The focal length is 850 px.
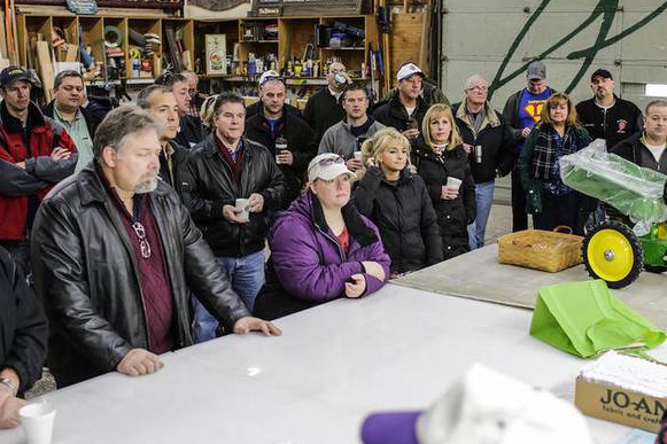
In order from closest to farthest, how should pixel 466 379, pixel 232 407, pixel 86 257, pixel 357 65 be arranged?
pixel 466 379
pixel 232 407
pixel 86 257
pixel 357 65

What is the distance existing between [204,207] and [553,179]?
107 inches

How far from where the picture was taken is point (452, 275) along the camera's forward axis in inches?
159

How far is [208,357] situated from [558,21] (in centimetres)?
735

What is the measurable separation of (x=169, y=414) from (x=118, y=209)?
0.87 metres

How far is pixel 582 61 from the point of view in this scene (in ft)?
29.7

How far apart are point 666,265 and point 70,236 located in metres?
2.79

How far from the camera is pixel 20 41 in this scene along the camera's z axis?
9.67 metres

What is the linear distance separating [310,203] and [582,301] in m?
1.23

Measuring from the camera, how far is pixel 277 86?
6.26 metres

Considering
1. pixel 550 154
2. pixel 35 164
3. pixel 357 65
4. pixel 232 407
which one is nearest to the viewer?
pixel 232 407

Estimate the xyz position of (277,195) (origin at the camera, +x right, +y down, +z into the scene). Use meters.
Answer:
(-0.33, -0.16, 5.01)

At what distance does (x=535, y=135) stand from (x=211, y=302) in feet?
12.1

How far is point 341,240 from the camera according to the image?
3771mm

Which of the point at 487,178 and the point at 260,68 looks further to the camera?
the point at 260,68

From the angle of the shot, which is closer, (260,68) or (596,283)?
(596,283)

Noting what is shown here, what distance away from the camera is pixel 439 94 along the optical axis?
7.25 m

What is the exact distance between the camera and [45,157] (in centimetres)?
512

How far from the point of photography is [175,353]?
117 inches

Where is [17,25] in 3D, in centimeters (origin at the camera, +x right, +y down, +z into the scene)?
(-356, -222, 967)

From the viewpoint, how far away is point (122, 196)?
3052 millimetres

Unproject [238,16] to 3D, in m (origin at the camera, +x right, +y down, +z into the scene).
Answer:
(-1.29, -2.78, 11.51)

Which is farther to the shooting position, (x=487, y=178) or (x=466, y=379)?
(x=487, y=178)
